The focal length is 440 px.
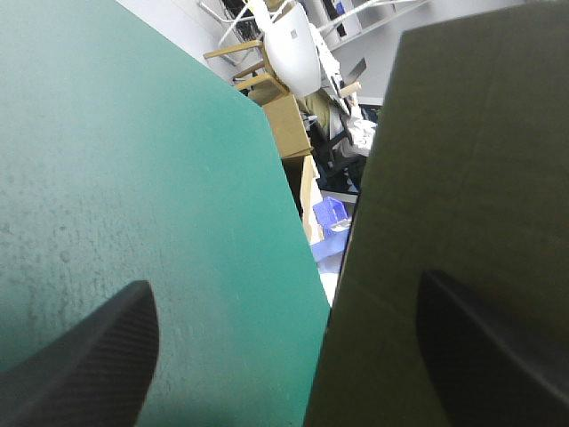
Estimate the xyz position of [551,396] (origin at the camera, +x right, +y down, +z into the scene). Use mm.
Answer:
(39, 30, 64)

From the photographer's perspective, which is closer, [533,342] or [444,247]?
[533,342]

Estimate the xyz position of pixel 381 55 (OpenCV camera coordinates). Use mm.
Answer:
(993, -1340, 4350)

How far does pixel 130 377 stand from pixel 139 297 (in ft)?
0.06

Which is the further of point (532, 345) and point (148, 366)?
point (148, 366)

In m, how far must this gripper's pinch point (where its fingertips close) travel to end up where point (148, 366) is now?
0.04

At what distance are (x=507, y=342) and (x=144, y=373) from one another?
8.1 centimetres

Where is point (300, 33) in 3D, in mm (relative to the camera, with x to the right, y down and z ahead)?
(121, -960, 2676)

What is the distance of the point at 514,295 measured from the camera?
0.10 m

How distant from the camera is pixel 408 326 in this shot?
12.2 centimetres

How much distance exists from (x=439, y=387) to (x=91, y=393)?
0.08 m

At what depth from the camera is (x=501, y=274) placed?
10.4cm

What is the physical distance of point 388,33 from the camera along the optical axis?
4.29 meters

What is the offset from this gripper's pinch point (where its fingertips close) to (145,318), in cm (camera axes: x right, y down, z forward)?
(-3.5, 0.0, -1.1)

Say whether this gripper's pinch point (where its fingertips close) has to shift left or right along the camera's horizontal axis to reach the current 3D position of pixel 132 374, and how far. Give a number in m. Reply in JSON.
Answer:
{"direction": "left", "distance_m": 0.036}

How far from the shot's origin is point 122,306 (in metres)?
0.10

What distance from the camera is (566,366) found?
0.07 meters

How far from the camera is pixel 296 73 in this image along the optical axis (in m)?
2.78

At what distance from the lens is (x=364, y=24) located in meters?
4.28

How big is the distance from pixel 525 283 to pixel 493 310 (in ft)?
0.04

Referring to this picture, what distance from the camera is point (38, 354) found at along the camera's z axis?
82 mm

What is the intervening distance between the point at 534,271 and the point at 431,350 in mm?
31

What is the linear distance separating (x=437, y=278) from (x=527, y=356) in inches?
1.32

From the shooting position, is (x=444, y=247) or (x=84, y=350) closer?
(x=84, y=350)
